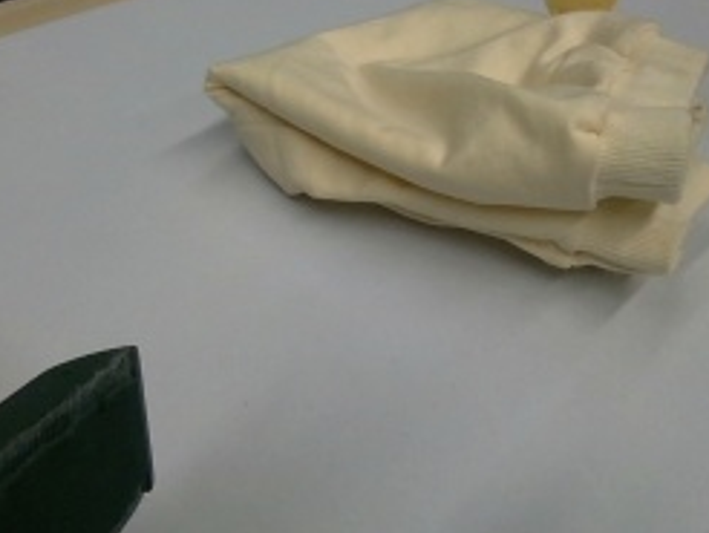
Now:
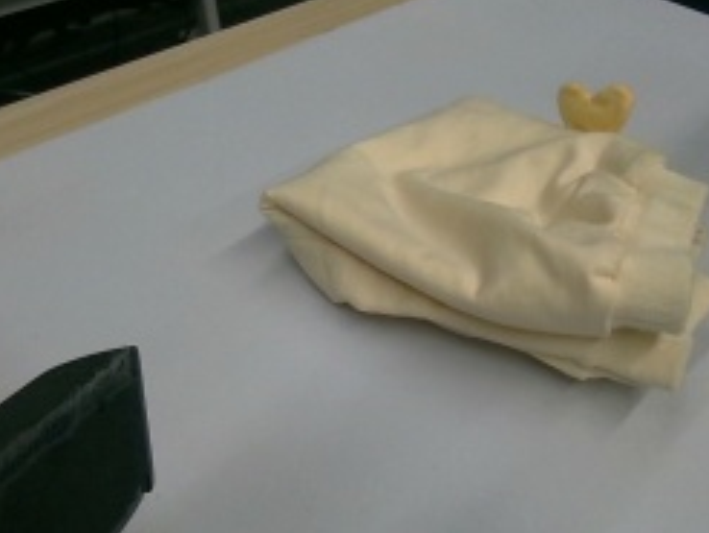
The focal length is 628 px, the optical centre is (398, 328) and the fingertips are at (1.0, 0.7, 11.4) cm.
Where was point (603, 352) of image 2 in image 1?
[589, 232]
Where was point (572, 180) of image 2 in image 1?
[555, 56]
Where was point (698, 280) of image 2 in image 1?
[697, 161]
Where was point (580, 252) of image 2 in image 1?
[560, 104]
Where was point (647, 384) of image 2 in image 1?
[639, 269]
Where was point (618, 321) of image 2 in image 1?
[604, 185]
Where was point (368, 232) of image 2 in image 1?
[321, 105]
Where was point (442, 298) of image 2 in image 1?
[404, 173]
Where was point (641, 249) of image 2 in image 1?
[631, 107]
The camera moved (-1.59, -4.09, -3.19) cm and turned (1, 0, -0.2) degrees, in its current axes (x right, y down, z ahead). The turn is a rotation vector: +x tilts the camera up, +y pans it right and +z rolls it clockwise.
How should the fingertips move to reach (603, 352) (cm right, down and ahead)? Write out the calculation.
Same point in image 1: (589, 232)
Lens distortion: small
Corrected for the turn = (589, 232) rotated by (-1, 0, 0.2) degrees = (589, 244)
Disparity in y = 244 - 352 = -108 px
Pixels from centre = 244 - 328 = -84 px
Depth = (focal length * move down - pixels from centre * move ahead) / disparity = (628 * (-4.09) - (-84) * (-3.19)) / (-108) = (-2568.52 - 267.96) / (-108) = -2836.48 / (-108) = 26.3 cm
Right of the camera = (x - centre x) * depth / focal length = (603 - 398) * 26.3 / 628 = 8.6 cm
Down from the camera = (y - centre y) * depth / focal length = (352 - 328) * 26.3 / 628 = 1.0 cm
Offset = (right, down, depth) - fingertips = (8.6, 1.0, 26.3) - (1.0, 0.7, 11.4) = (7.6, 0.3, 14.9) cm
If I closed now, would that point be between the fingertips? no
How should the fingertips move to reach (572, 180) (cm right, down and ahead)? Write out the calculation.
Same point in image 1: (555, 56)
Lens distortion: small
Corrected for the turn = (555, 56) rotated by (-1, 0, 0.2) degrees = (555, 69)
Disparity in y = 69 - 180 = -111 px
Pixels from centre = 69 - 328 = -259 px
Depth = (focal length * move down - pixels from centre * move ahead) / disparity = (628 * (-4.09) - (-259) * (-3.19)) / (-111) = (-2568.52 - 826.21) / (-111) = -3394.73 / (-111) = 30.6 cm
Right of the camera = (x - centre x) * depth / focal length = (572 - 398) * 30.6 / 628 = 8.5 cm
Down from the camera = (y - centre y) * depth / focal length = (180 - 328) * 30.6 / 628 = -7.2 cm
Offset = (right, down, depth) - fingertips = (8.5, -7.2, 30.6) - (1.0, 0.7, 11.4) = (7.5, -7.9, 19.2) cm
If I closed now, would that point be between the fingertips? no
